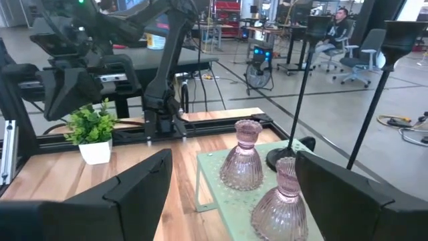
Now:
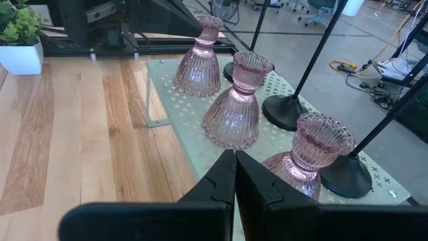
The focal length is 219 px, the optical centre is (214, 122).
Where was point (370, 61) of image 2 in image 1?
[426, 113]
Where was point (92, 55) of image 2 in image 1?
[148, 142]
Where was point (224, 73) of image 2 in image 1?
[266, 162]
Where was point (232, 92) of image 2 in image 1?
[278, 192]
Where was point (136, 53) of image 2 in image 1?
[184, 137]
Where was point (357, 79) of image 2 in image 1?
[416, 134]
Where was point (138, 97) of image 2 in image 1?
[187, 180]
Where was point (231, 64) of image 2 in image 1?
[273, 152]
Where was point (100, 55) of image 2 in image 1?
[154, 140]
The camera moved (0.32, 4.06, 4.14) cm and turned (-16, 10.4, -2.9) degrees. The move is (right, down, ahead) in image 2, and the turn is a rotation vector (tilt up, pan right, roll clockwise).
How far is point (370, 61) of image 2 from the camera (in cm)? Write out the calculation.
Same point in image 1: (426, 113)
Lens distortion: small
With the camera's turn undone = (426, 113) rotated by (16, -10.4, 2.9) degrees = (368, 64)
Disparity in y = 64 − 61 = 3 px, too small to triangulate
Depth by eye ≈ 308.9 cm
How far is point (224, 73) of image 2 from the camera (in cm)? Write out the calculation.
Same point in image 1: (266, 162)
Lens distortion: small
With the camera's turn undone = (266, 162) rotated by (16, -10.4, 2.9) degrees = (224, 101)
Disparity in y = 101 − 73 = 28 px
Pixels from centre = 101 − 122 = -21 px
Depth = (focal length × move down − pixels from centre × move ahead) / disparity = (219 × 4.06 − (-21) × 4.14) / 28 = (889.14 − (-86.94)) / 28 = 976.08 / 28 = 34.9 cm
